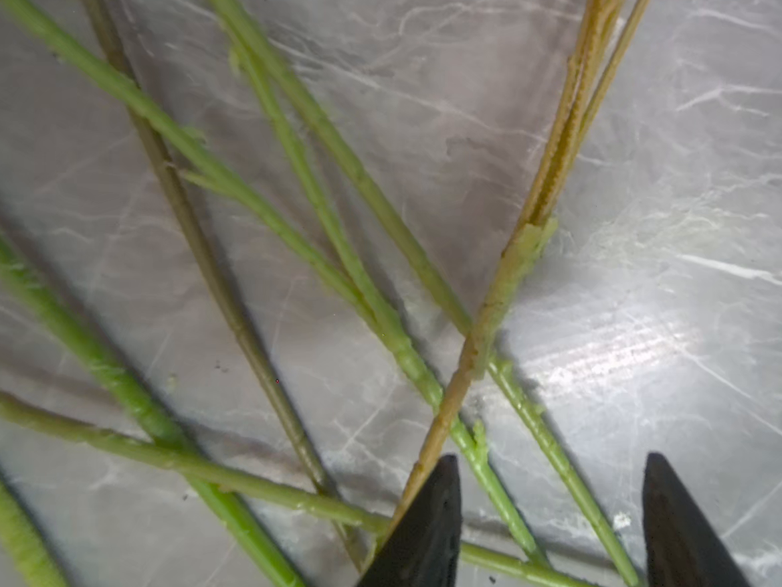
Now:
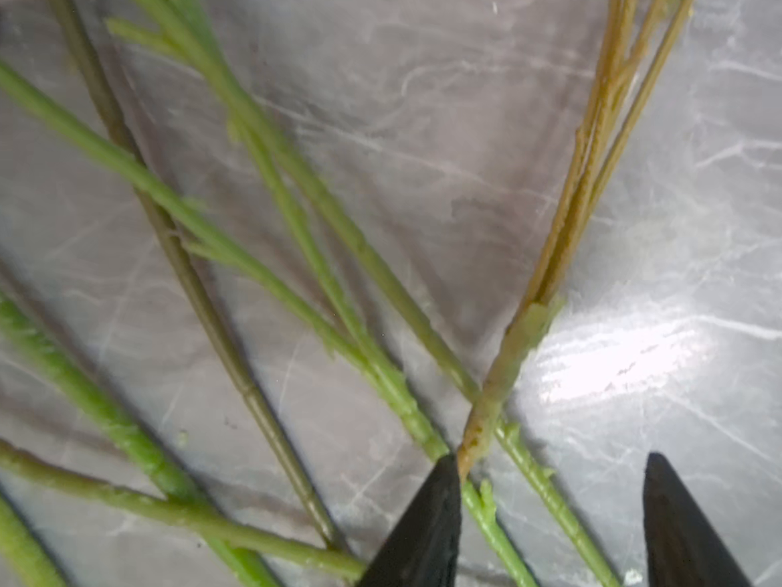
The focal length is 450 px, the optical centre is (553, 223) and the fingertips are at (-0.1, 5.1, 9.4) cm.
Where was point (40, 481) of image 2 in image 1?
[20, 423]
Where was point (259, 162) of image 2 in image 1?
[259, 89]
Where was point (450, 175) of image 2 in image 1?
[445, 113]
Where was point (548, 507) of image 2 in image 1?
[539, 445]
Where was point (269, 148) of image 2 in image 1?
[270, 72]
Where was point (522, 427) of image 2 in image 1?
[514, 367]
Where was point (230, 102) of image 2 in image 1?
[233, 25]
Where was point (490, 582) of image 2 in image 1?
[481, 529]
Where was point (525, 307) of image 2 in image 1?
[520, 228]
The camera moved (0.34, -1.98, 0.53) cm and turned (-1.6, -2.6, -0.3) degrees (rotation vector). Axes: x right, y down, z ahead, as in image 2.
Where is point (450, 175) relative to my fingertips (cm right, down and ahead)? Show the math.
In image 1: (445, 113)
Lens distortion: small
Corrected for the turn = (445, 113) rotated by (1.6, 2.6, 0.3) degrees = (466, 100)
Shift in y = 100 − 175 = -75 px
Pixels from centre = 100 − 223 = -123 px
Depth = (focal length × move down − pixels from centre × move ahead) ÷ shift = (450 × (-1.98) − (-123) × 0.53) ÷ (-75) = (-891 − (-65.19)) ÷ (-75) = -825.81 ÷ (-75) = 11.0 cm
Right of the camera = (x − centre x) × depth ÷ focal length = (450 − 553) × 11.0 ÷ 450 = -2.5 cm
Down from the camera = (y − centre y) × depth ÷ focal length = (175 − 223) × 11.0 ÷ 450 = -1.2 cm
Offset = (right, down, depth) − fingertips = (-2.5, -1.2, 11.0) − (-0.1, 5.1, 9.4) = (-2.4, -6.3, 1.6) cm
If I closed now, would that point be between the fingertips? no
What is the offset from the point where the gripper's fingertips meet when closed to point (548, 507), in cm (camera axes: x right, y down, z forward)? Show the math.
In image 1: (539, 445)
Lens distortion: small
Corrected for the turn = (539, 445) rotated by (1.6, 2.6, 0.3) degrees = (558, 429)
Shift in y = 429 − 507 = -78 px
Pixels from centre = 429 − 223 = 206 px
Depth = (focal length × move down − pixels from centre × move ahead) ÷ shift = (450 × (-1.98) − 206 × 0.53) ÷ (-78) = (-891 − 109.18) ÷ (-78) = -1000.18 ÷ (-78) = 12.8 cm
Right of the camera ≈ -0.1 cm
Down from the camera ≈ 7.6 cm
Offset = (right, down, depth) − fingertips = (-0.1, 7.6, 12.8) − (-0.1, 5.1, 9.4) = (0.0, 2.5, 3.4) cm
If I closed now, would that point be between the fingertips? no
